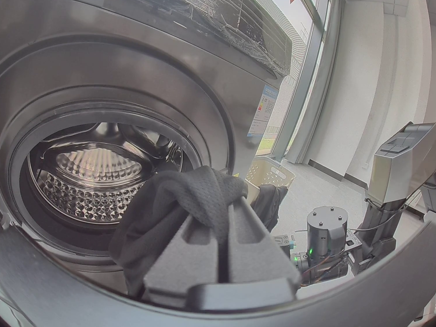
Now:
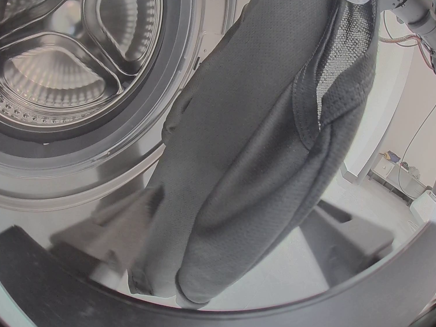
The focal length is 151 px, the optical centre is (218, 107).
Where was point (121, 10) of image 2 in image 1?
hidden
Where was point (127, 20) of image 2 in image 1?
hidden
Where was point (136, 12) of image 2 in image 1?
hidden
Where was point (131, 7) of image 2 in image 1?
hidden
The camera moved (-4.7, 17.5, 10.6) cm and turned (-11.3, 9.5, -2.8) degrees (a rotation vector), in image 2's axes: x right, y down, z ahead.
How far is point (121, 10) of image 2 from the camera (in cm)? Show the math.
Match in image 1: hidden, so can't triangulate
Depth by eye: about 31.4 cm
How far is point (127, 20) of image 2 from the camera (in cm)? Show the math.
Match in image 1: hidden, so can't triangulate
Depth by eye: about 34.4 cm
